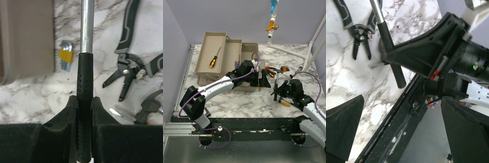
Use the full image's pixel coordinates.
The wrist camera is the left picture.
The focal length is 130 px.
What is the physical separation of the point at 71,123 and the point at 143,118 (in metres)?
0.149

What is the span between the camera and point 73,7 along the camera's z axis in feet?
0.852

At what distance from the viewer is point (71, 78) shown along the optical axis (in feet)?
0.909

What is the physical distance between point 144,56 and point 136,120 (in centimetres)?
9.7

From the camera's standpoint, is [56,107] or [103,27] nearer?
[103,27]

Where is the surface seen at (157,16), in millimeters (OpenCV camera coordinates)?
(106, -91, 176)

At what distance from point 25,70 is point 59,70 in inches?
3.10

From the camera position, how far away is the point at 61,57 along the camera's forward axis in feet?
0.901

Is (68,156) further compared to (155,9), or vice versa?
(155,9)

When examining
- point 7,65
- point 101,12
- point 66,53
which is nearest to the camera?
point 7,65

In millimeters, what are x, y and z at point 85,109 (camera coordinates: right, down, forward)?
(4, 27, 127)

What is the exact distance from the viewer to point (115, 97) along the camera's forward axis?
8.78 inches

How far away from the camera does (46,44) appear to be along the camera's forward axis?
26.7 centimetres

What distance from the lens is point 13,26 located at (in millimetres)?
205

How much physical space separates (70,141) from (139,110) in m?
0.162

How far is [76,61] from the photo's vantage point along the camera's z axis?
266mm

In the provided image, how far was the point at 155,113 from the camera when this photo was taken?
0.611 feet
